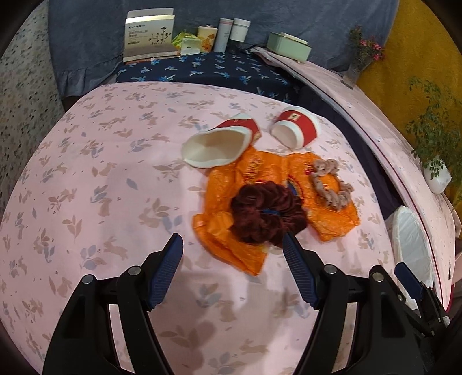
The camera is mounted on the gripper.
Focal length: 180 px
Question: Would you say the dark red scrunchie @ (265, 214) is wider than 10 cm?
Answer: No

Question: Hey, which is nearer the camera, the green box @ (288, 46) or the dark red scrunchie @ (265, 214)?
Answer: dark red scrunchie

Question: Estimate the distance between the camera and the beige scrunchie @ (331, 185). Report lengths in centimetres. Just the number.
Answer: 22.0

